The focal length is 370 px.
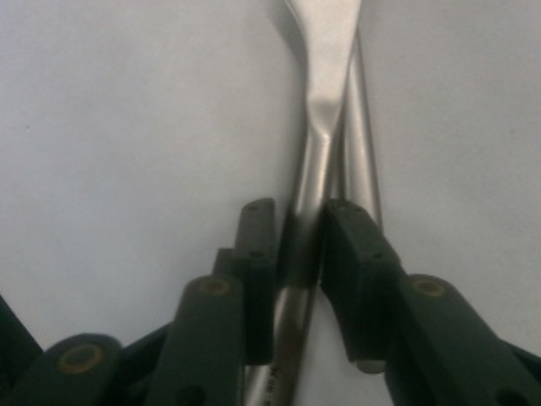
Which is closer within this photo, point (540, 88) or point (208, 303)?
point (208, 303)

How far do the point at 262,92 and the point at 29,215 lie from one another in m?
0.079

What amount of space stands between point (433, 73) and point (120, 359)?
0.107 meters

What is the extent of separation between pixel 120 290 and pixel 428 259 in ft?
0.307

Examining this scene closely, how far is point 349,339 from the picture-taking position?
0.245 ft

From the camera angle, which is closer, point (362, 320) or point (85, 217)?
point (362, 320)

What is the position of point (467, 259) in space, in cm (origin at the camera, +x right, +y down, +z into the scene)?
(6.0, 1.7, 11.1)

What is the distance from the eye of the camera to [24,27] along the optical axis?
106mm

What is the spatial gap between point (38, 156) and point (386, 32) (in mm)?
109

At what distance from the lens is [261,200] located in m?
0.105

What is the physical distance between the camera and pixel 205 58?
10.7 cm

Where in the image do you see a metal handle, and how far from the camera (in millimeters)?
(308,210), 87 millimeters

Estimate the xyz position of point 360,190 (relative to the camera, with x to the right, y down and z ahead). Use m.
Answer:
(0.022, -0.003, 0.091)

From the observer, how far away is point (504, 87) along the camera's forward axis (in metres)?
0.108

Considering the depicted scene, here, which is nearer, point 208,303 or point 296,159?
point 208,303

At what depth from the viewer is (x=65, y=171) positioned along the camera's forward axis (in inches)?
4.27

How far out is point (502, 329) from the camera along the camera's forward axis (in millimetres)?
113

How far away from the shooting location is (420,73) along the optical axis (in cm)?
10.8
